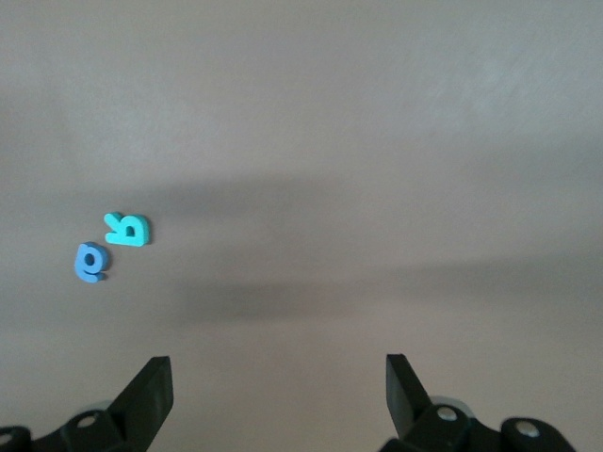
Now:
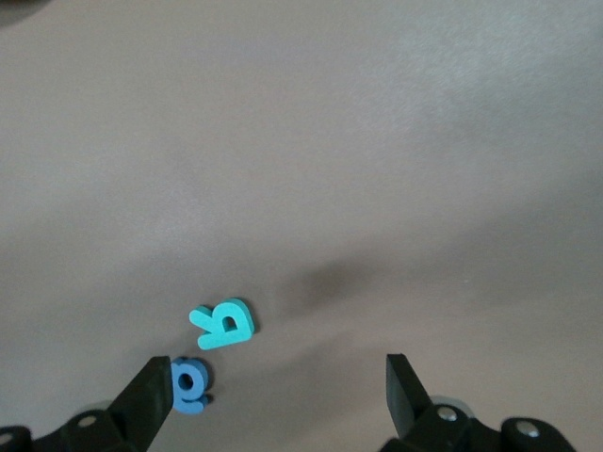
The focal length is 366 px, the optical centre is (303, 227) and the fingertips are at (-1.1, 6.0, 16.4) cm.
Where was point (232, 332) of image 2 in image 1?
[130, 238]
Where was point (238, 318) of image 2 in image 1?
[137, 230]
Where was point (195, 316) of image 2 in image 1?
[108, 218]
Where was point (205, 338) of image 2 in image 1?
[111, 235]
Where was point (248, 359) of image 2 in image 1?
[142, 259]
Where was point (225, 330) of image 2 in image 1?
[126, 235]
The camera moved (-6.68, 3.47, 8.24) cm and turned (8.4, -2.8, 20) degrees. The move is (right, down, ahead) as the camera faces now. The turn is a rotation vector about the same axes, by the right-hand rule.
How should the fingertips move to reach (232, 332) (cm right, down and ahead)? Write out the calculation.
Match in image 1: (130, 238)
Lens distortion: small
Corrected for the turn = (130, 238) rotated by (-8.4, 2.8, -20) degrees = (170, 347)
Parallax in x = 170 − 232 = -62 px
Pixels from centre = 170 − 303 = -133 px
Depth = (focal length × move right − pixels from centre × move ahead) ÷ parallax = (366 × (-6.68) − (-133) × 8.24) ÷ (-62) = (-2444.88 − (-1095.92)) ÷ (-62) = -1348.96 ÷ (-62) = 21.8 cm
Right of the camera = (x − centre x) × depth ÷ focal length = (232 − 303) × 21.8 ÷ 366 = -4.2 cm
Down from the camera = (y − centre y) × depth ÷ focal length = (332 − 227) × 21.8 ÷ 366 = 6.3 cm
Offset = (right, down, depth) − fingertips = (-4.2, 6.3, 21.8) − (-1.1, 6.0, 16.4) = (-3.1, 0.3, 5.4) cm
Between the fingers? no
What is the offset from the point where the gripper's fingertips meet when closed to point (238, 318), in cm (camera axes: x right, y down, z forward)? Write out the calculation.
Match in image 1: (137, 230)
Lens distortion: small
Corrected for the turn = (137, 230) rotated by (-8.4, 2.8, -20) degrees = (175, 337)
Parallax in x = 175 − 238 = -63 px
Pixels from centre = 175 − 303 = -128 px
Depth = (focal length × move right − pixels from centre × move ahead) ÷ parallax = (366 × (-6.68) − (-128) × 8.24) ÷ (-63) = (-2444.88 − (-1054.72)) ÷ (-63) = -1390.16 ÷ (-63) = 22.1 cm
Right of the camera = (x − centre x) × depth ÷ focal length = (238 − 303) × 22.1 ÷ 366 = -3.9 cm
Down from the camera = (y − centre y) × depth ÷ focal length = (318 − 227) × 22.1 ÷ 366 = 5.5 cm
Offset = (right, down, depth) − fingertips = (-3.9, 5.5, 22.1) − (-1.1, 6.0, 16.4) = (-2.8, -0.5, 5.7) cm
Between the fingers? no
